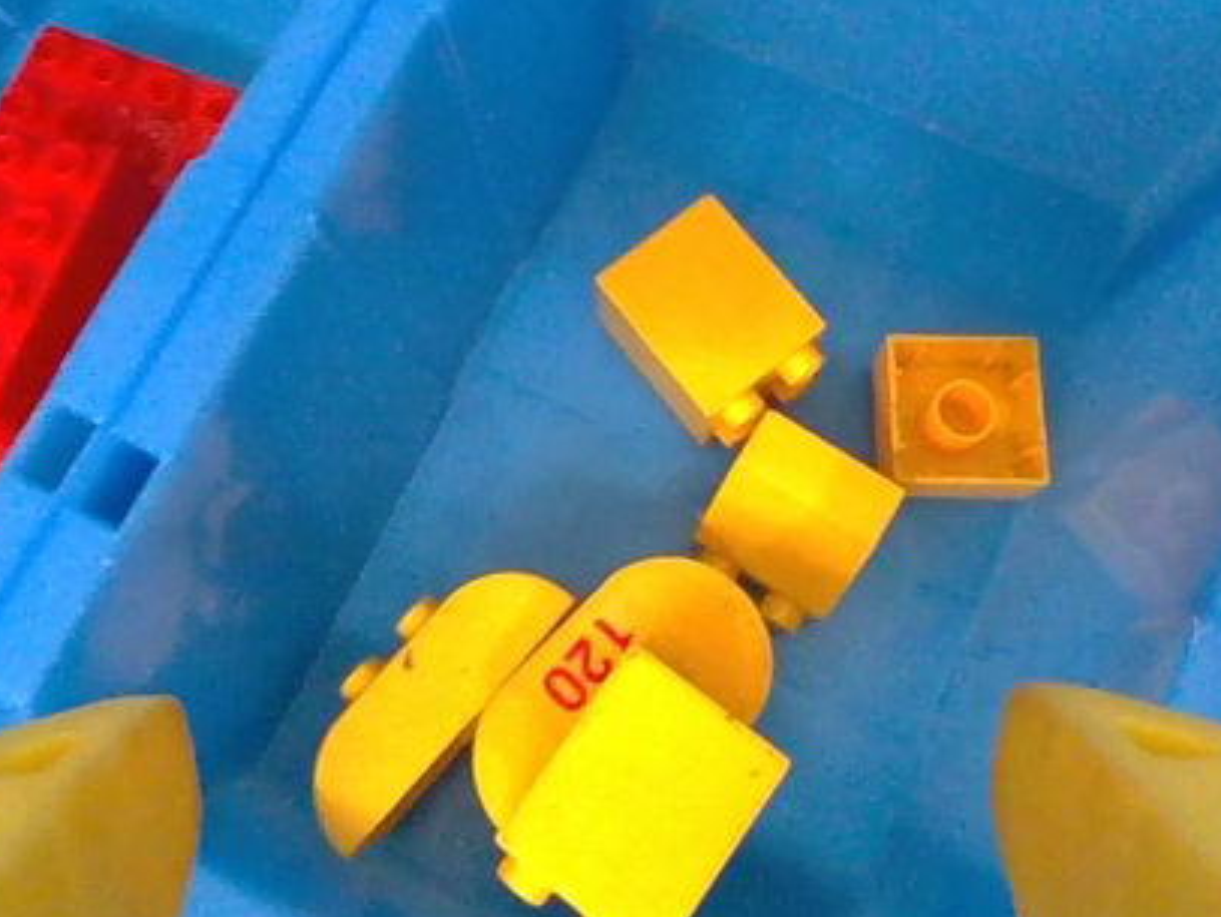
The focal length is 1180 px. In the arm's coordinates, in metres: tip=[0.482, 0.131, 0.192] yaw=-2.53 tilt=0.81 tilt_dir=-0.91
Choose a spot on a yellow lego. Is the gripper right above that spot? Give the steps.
Yellow lego: at (657, 786)
Spot straight below the gripper: (631, 753)
Offset right in the image ≈ 0.004 m
Offset up in the image ≈ -0.005 m
Image right, in the arm's axes = (cos(yaw), sin(yaw)) = (cos(-2.53), sin(-2.53)) = (-0.819, -0.574)
Image up, in the arm's axes = (-sin(yaw), cos(yaw)) = (0.574, -0.819)
Move = offset right × image right + offset up × image up = 0.004 × (-0.819, -0.574) + (-0.005) × (0.574, -0.819) = (-0.006, 0.002) m
Goal = tip + move = (0.482, 0.131) + (-0.006, 0.002) = (0.476, 0.133) m
Distance to move = √((-0.006)² + 0.002²) = 0.006 m
Lined up (within 0.02 m)? 0.006 < 0.02, so yes
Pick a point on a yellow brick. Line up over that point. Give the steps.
Yellow brick: at (798, 515)
Spot straight below the gripper: (631, 753)
Offset right in the image ≈ 0.033 m
Offset up in the image ≈ 0.044 m
Image right, in the arm's axes = (cos(yaw), sin(yaw)) = (cos(-2.53), sin(-2.53)) = (-0.819, -0.574)
Image up, in the arm's axes = (-sin(yaw), cos(yaw)) = (0.574, -0.819)
Move = offset right × image right + offset up × image up = 0.033 × (-0.819, -0.574) + 0.044 × (0.574, -0.819) = (-0.002, -0.055) m
Goal = tip + move = (0.482, 0.131) + (-0.002, -0.055) = (0.480, 0.076) m
Distance to move = √((-0.002)² + (-0.055)²) = 0.055 m
Already lined up (within 0.02 m)? 0.055 ≥ 0.02, so no
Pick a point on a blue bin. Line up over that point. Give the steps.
Blue bin: at (1057, 46)
Spot straight below the gripper: (631, 753)
Offset right in the image ≈ 0.090 m
Offset up in the image ≈ 0.132 m
Image right, in the arm's axes = (cos(yaw), sin(yaw)) = (cos(-2.53), sin(-2.53)) = (-0.819, -0.574)
Image up, in the arm's axes = (-sin(yaw), cos(yaw)) = (0.574, -0.819)
Move = offset right × image right + offset up × image up = 0.090 × (-0.819, -0.574) + 0.132 × (0.574, -0.819) = (0.002, -0.160) m
Goal = tip + move = (0.482, 0.131) + (0.002, -0.160) = (0.484, -0.029) m
Distance to move = √(0.002² + (-0.160)²) = 0.160 m
Already lined up (within 0.02 m)? 0.160 ≥ 0.02, so no
